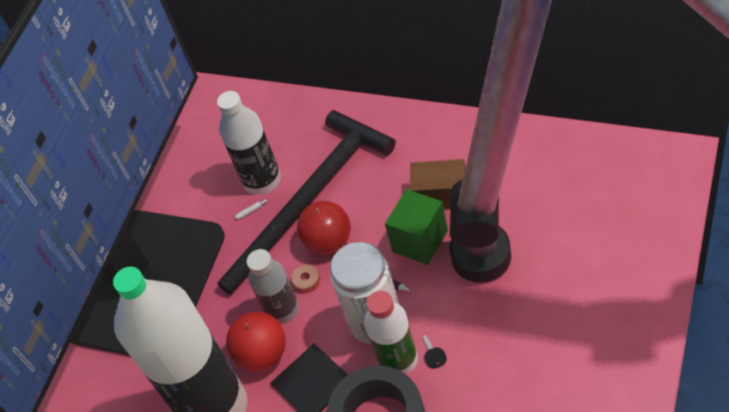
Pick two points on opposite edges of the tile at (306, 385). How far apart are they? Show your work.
True size ≈ 7.5 cm
Opposite edges: (290, 403), (331, 360)
Size in the image = √((331 - 290)² + (403 - 360)²) = 59 px
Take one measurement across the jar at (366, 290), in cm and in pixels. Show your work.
True size ≈ 6.8 cm
Opposite edges: (339, 301), (392, 281)
Size in the image = √((392 - 339)² + (301 - 281)²) = 57 px
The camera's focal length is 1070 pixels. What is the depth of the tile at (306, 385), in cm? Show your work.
Depth = focal length · true size / size in the image = 1070 · 7.5 / 59 = 136.0 cm
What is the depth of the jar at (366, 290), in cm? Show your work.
Depth = focal length · true size / size in the image = 1070 · 6.8 / 57 = 127.6 cm
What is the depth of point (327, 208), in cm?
141.3
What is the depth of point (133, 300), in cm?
110.3
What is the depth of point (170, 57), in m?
1.439
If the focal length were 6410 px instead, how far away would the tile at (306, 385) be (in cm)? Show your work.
Depth = focal length · true size / size in the image = 6410 · 7.5 / 59 = 814.8 cm
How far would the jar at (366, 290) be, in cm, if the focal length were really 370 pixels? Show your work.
Depth = focal length · true size / size in the image = 370 · 6.8 / 57 = 44.1 cm
